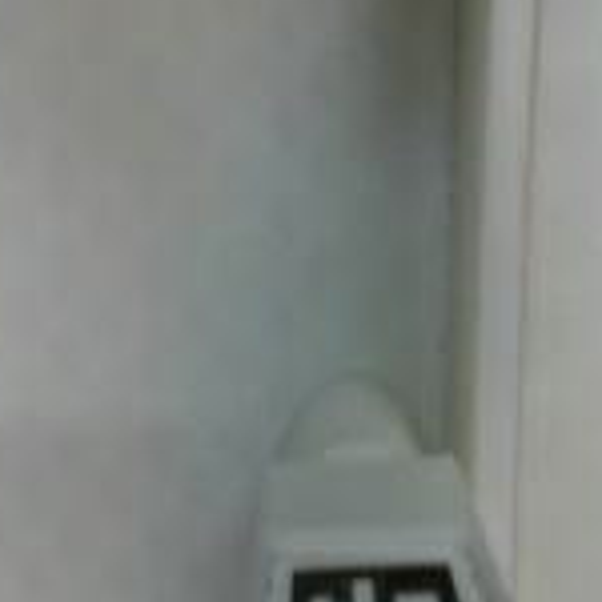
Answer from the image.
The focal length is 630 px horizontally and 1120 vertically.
The vector from the surface at <14, 379> to the surface at <303, 98> has a length of 2.6 inches.
In camera coordinates, the surface at <186, 66> has a depth of 4.9 inches.
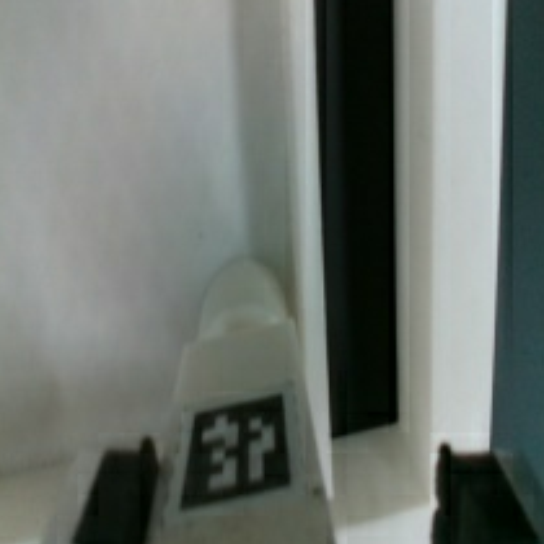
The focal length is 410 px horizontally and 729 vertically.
The vector from the tagged leg at pixel <242, 418> to the surface at <506, 395> has a length of 5.2 inches.
In camera coordinates, the tagged leg at pixel <242, 418> has a depth of 3.1 inches.
